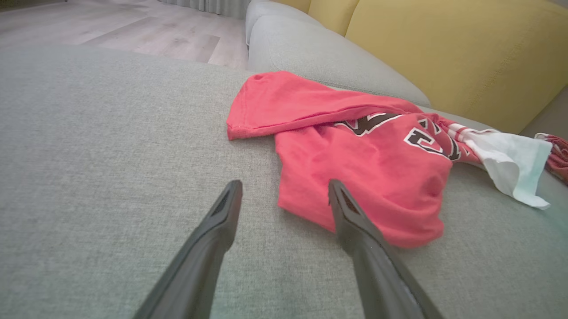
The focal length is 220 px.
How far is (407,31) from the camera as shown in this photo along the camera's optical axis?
0.902m

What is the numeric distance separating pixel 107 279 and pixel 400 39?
1202 mm

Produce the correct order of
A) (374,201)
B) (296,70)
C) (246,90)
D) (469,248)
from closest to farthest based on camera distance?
(374,201), (469,248), (246,90), (296,70)

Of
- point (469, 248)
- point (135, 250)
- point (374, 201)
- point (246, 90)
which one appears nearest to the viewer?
point (135, 250)

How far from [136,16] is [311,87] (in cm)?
253.4

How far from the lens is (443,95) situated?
2.324 feet

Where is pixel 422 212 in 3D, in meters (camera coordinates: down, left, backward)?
(0.027, -0.089, -0.138)

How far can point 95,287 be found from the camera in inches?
4.08

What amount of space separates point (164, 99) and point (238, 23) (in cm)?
309.7

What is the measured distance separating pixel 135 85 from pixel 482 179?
0.426m

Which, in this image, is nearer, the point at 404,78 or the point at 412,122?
the point at 412,122

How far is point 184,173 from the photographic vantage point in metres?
0.161

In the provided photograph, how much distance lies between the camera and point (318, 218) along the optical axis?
14.5 cm

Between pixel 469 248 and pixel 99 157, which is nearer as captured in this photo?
pixel 99 157

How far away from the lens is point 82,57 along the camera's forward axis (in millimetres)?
277

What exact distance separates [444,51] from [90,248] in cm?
99.8

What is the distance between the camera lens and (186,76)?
285 mm

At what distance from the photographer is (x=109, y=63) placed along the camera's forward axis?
27.6cm

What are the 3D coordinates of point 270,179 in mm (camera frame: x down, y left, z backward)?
(8, 11, -176)

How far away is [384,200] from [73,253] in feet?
0.596

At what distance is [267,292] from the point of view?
122mm

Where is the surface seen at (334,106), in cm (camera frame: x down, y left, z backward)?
(-6.3, -5.1, -21.8)

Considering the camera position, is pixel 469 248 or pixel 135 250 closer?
pixel 135 250
